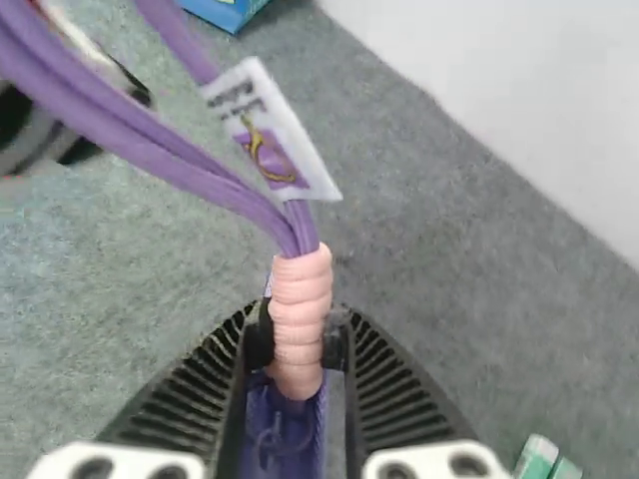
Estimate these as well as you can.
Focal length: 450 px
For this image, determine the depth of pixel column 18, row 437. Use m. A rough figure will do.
Its depth is about 0.27 m.
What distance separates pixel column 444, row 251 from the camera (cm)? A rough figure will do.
It's roughly 36 cm from the lens.
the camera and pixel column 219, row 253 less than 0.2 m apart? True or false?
false
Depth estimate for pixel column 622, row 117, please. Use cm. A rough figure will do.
Around 33 cm.
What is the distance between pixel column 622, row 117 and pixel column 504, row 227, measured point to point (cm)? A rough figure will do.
Looks like 11 cm.
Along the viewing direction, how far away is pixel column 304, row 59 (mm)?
Maybe 428 mm.
